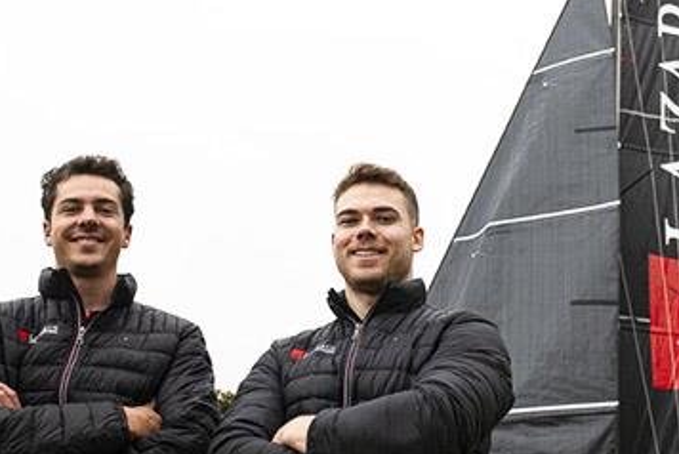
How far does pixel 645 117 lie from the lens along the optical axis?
8982mm

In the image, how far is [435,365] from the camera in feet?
8.85

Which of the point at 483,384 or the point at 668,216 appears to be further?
the point at 668,216

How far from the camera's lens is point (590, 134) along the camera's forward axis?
8.66m

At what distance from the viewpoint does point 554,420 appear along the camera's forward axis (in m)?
7.33

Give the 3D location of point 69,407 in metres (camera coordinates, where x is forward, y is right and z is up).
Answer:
(2.60, -0.69, -0.46)

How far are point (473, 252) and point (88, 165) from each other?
555 cm

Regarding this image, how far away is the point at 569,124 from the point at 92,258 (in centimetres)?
647

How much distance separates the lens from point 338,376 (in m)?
2.85

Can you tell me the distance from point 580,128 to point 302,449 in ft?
21.8

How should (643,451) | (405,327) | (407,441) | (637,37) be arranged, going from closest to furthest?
(407,441) < (405,327) < (643,451) < (637,37)

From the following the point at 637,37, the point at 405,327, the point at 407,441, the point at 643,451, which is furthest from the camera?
the point at 637,37

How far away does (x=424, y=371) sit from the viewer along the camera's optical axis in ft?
8.83

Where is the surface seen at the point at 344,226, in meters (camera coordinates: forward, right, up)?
(3.06, 0.01, 0.00)

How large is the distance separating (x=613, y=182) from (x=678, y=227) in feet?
2.16

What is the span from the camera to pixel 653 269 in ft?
27.1

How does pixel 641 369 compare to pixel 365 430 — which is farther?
pixel 641 369

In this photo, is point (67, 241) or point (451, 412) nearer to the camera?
point (451, 412)

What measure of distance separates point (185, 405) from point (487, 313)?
5.43 meters

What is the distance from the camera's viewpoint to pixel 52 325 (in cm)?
294

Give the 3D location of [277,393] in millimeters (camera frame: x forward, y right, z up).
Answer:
(2961, -181, -487)

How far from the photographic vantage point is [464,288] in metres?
8.17

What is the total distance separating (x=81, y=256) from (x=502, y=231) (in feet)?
18.8
